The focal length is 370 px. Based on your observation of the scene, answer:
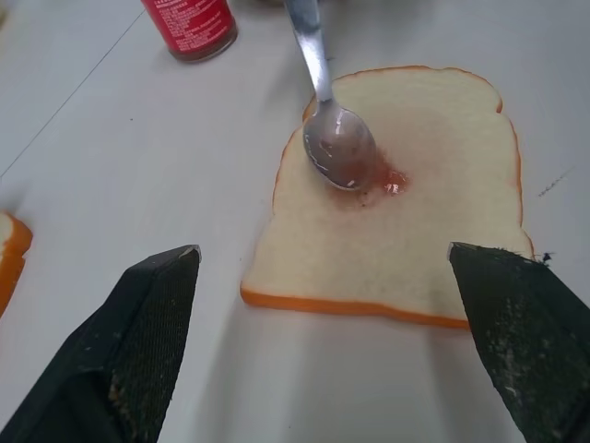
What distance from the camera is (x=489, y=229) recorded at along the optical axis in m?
0.14

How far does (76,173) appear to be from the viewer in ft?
0.79

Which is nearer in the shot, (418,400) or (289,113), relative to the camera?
(418,400)

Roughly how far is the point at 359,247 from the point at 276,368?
0.187 feet

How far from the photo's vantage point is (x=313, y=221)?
0.16 metres

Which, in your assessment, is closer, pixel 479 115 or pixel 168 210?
pixel 479 115

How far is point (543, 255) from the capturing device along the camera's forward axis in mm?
132

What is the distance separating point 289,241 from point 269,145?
6.9 centimetres

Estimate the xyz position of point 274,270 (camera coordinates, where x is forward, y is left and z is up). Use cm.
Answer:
(15.2, 0.8, -1.9)

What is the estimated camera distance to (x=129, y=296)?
6.9 cm

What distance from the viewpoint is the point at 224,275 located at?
165mm

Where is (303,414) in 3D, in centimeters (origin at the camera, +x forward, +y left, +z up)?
(12.5, -0.3, -6.5)

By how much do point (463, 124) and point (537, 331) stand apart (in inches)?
4.94

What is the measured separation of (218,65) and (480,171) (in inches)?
7.91

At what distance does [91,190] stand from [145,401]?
19.7 cm

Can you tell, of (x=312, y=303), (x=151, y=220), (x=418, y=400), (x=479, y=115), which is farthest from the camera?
(x=151, y=220)

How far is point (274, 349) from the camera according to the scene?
14.0 cm

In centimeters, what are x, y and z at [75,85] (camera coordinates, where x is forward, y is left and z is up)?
(31.8, 19.3, 12.4)

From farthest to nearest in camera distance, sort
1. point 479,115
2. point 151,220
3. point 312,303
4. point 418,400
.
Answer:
point 151,220 → point 479,115 → point 312,303 → point 418,400

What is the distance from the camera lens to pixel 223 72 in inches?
10.30

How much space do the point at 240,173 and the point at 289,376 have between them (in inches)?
4.28

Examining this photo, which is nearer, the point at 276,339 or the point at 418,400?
the point at 418,400

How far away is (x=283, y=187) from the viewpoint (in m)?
0.17
